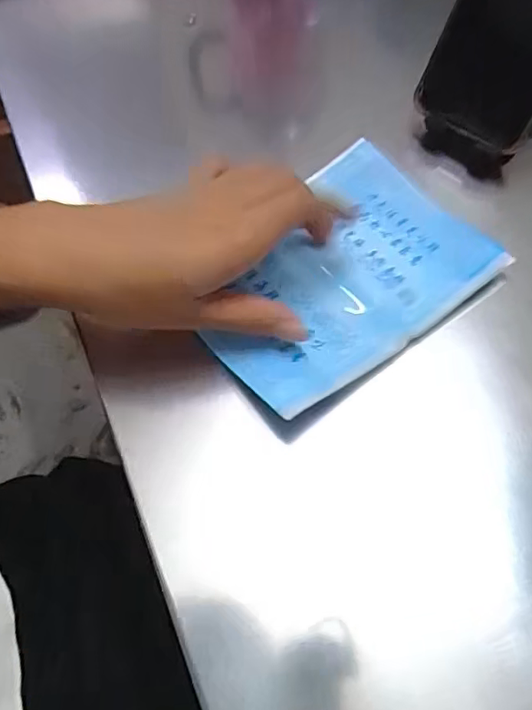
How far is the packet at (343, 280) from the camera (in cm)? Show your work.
Edge pixels: (243, 383), (430, 198)
Actual size ≈ 14.6 cm
Size in pixels = sqrt((430 - 243)^2 + (383 - 198)^2) = 263 px
Focal length ≈ 560 px
Depth = focal length * actual size / size in pixels = 560 * 14.6 / 263 = 31.1 cm
